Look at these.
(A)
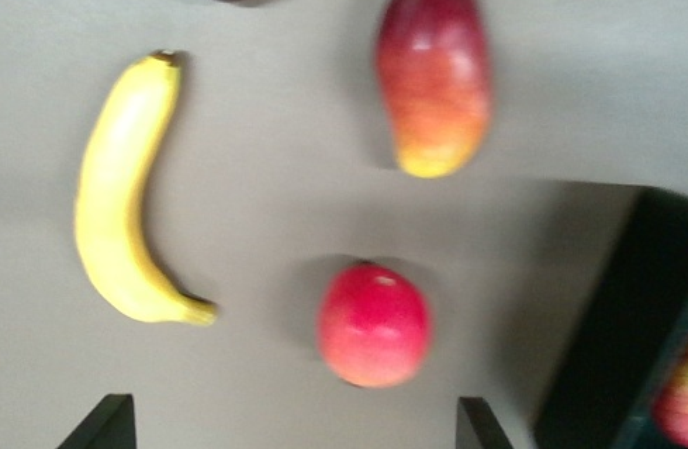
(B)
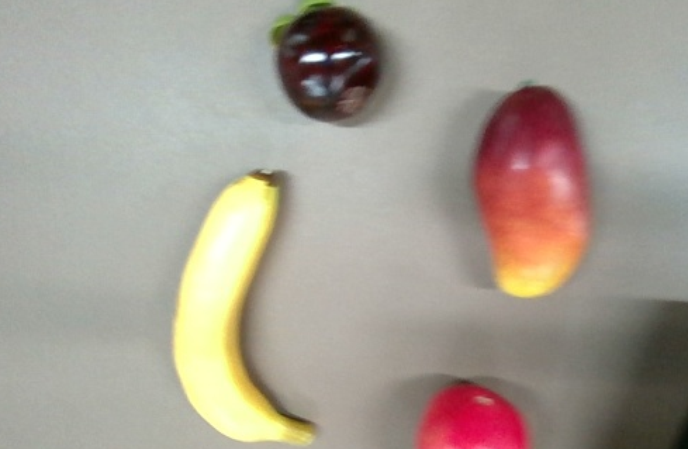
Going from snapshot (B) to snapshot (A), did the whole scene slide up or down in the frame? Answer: Up
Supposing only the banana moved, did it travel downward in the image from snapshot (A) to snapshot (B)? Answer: Yes
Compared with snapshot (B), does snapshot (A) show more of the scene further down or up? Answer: Down
